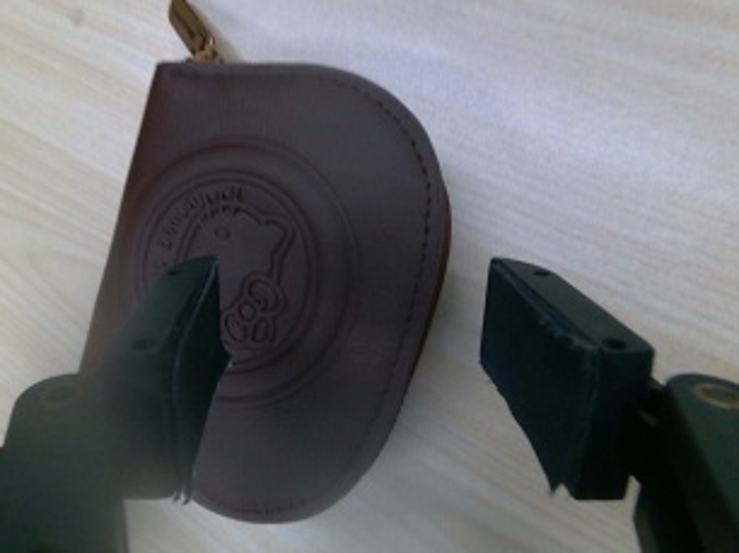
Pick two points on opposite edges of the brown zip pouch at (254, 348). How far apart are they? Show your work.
Actual span ≈ 10.6 cm
Edge pixels: (215, 507), (324, 69)
Span in pixels = √((324 - 215)² + (507 - 69)²) = 451 px
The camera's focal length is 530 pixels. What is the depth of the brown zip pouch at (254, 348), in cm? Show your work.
Distance from the camera = focal length · actual span / span in pixels = 530 · 10.6 / 451 = 12.5 cm
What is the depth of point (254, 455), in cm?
12.1
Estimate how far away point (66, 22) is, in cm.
17.4
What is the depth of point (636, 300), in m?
0.12
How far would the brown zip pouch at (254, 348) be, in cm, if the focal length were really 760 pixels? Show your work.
Distance from the camera = focal length · actual span / span in pixels = 760 · 10.6 / 451 = 17.9 cm
